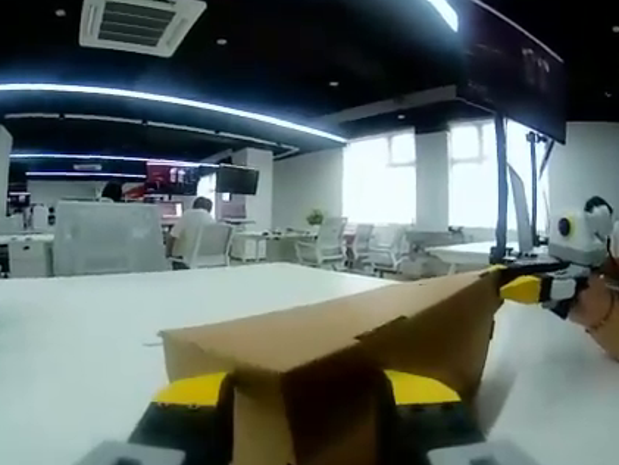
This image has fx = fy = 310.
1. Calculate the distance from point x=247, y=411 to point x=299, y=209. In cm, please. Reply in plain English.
The distance separating point x=247, y=411 and point x=299, y=209 is roughly 597.7 centimetres.
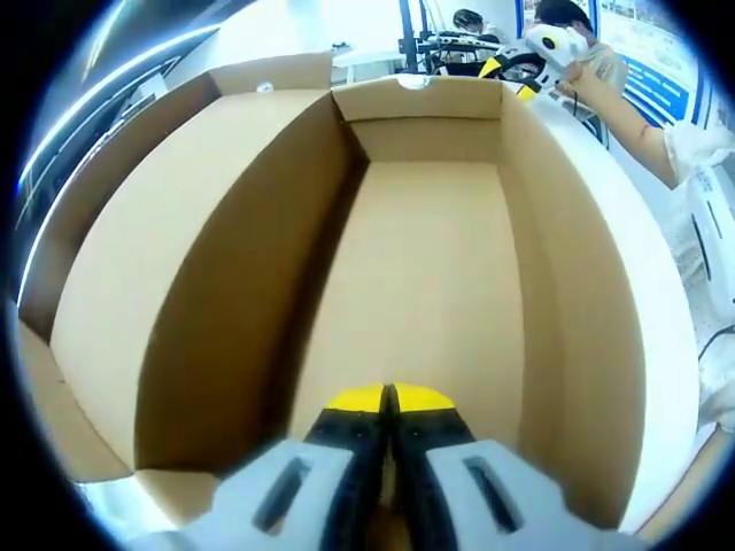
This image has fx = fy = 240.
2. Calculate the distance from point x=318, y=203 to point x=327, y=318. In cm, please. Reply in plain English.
The distance separating point x=318, y=203 and point x=327, y=318 is roughly 8.9 centimetres.
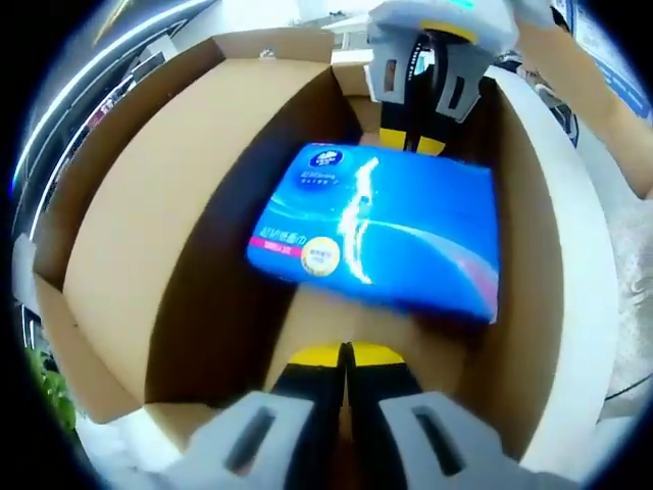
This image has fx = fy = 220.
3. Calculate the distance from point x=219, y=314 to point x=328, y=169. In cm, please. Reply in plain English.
The distance separating point x=219, y=314 and point x=328, y=169 is roughly 10.6 centimetres.
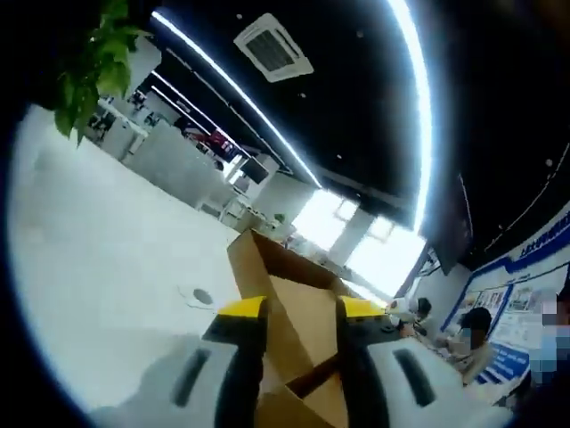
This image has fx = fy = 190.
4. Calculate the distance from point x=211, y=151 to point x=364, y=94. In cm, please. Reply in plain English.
The distance separating point x=211, y=151 and point x=364, y=94 is roughly 253.3 centimetres.
